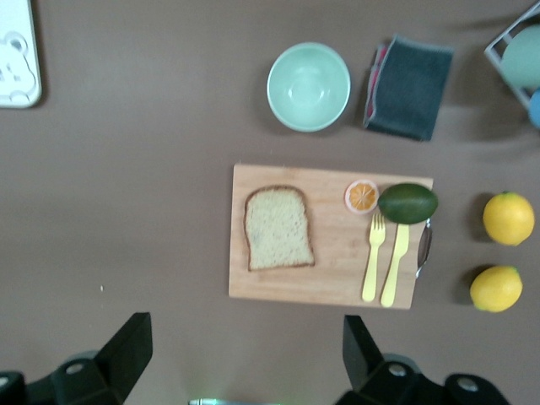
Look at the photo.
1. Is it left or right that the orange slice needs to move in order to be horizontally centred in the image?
Left.
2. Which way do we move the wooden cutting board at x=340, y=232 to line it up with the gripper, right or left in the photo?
Left.
